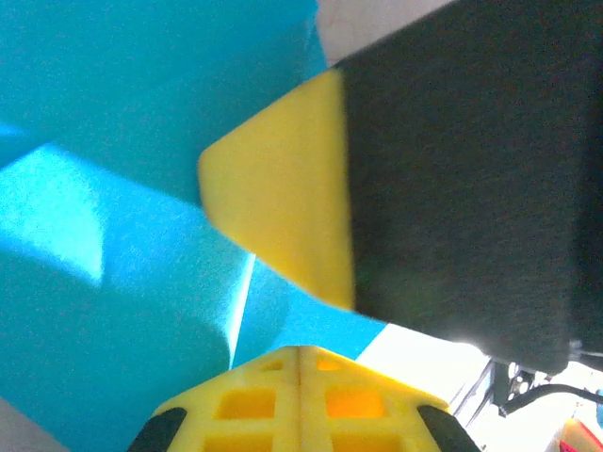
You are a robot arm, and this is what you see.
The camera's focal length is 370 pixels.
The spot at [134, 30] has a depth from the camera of 6.4 cm.
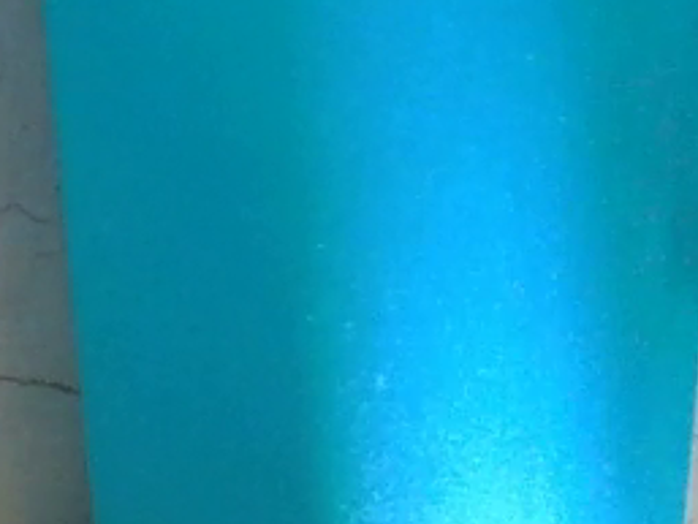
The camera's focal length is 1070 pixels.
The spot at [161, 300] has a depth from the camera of 7.7 cm.
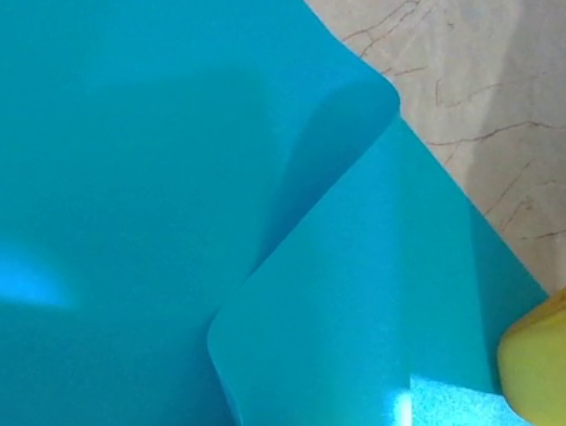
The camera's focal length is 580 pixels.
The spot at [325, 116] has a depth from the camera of 10.4 cm.
